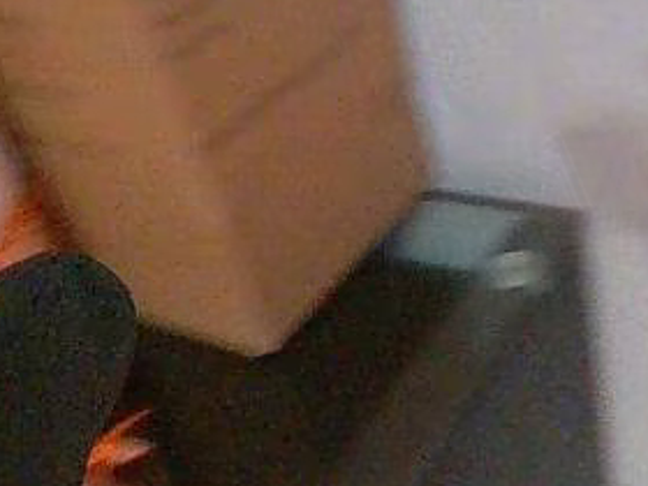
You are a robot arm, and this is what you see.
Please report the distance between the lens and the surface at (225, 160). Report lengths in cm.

42.9

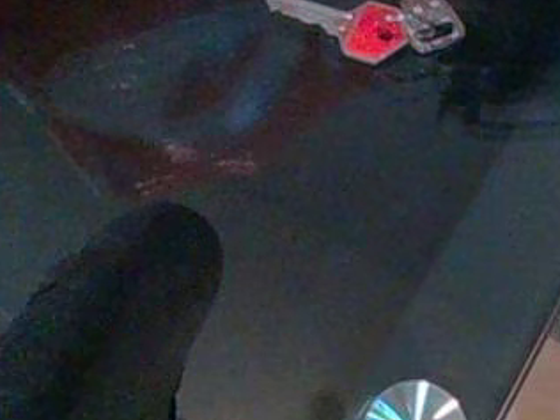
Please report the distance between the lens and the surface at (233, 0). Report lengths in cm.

25.1

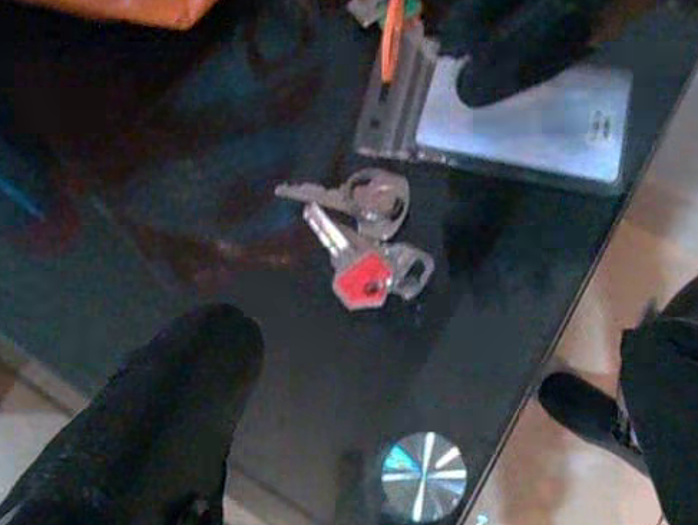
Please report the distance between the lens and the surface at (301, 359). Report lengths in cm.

21.7

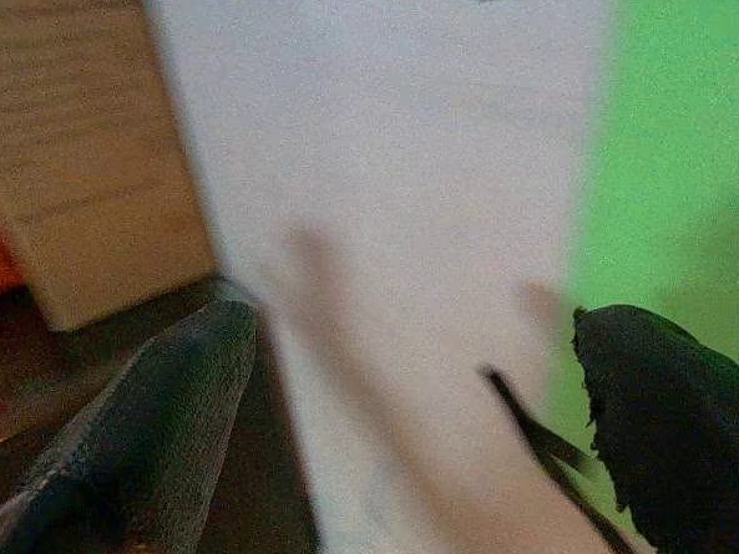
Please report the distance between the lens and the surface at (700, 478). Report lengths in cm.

6.7

